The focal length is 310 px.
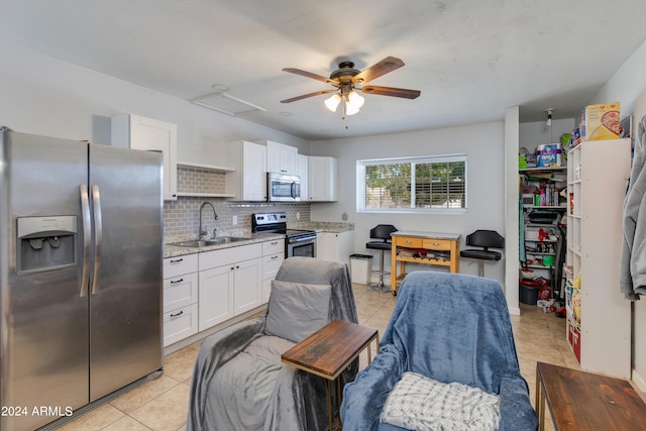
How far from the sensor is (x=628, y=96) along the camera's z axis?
2.49 m

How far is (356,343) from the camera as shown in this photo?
1.56 m

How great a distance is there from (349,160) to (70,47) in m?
3.93

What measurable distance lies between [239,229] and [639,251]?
3.86 metres

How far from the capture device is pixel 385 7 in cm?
182

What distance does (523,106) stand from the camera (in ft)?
11.8

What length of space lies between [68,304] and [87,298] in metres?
0.10

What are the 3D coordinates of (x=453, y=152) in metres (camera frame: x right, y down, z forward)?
(1.95, -0.93, 4.63)

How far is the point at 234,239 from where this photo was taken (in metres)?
3.79

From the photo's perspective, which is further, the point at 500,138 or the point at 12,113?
the point at 500,138

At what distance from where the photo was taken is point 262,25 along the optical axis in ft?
6.64

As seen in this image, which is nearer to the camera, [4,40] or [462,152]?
[4,40]

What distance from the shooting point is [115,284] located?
6.97 feet

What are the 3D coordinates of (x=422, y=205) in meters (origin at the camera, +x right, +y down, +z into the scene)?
(1.59, -0.16, 4.98)

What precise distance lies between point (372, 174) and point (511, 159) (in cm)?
218

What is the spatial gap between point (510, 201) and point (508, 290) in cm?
108

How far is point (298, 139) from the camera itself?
5.44 m

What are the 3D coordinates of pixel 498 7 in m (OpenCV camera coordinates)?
(1.02, -1.21, 1.81)

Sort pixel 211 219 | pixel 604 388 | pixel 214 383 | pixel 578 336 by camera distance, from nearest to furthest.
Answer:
pixel 604 388 → pixel 214 383 → pixel 578 336 → pixel 211 219

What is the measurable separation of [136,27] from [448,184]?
4243 mm

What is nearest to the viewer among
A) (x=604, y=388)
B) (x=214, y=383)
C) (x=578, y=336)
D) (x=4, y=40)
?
(x=604, y=388)

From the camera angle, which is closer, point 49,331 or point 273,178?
point 49,331

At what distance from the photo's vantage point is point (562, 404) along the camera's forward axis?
3.77ft
